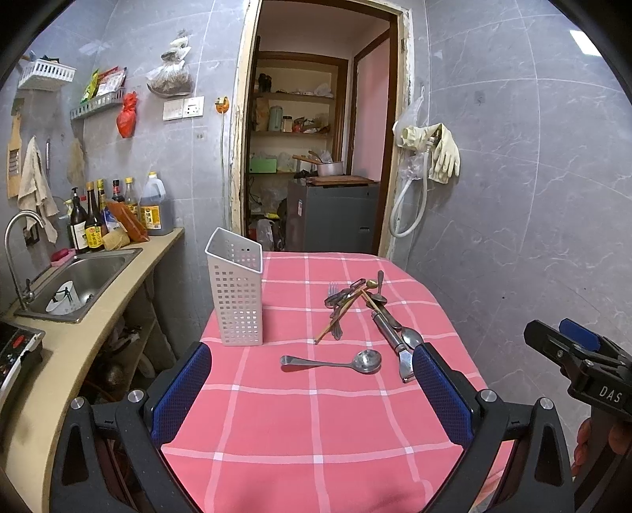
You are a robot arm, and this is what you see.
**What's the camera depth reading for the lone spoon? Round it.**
Its depth is about 36 centimeters.

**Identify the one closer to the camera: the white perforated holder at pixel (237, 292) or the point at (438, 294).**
Pretty sure it's the white perforated holder at pixel (237, 292).

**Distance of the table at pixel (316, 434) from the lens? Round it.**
Looks like 23 centimeters.

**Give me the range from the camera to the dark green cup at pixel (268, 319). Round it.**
I can't tell, because I don't see any dark green cup.

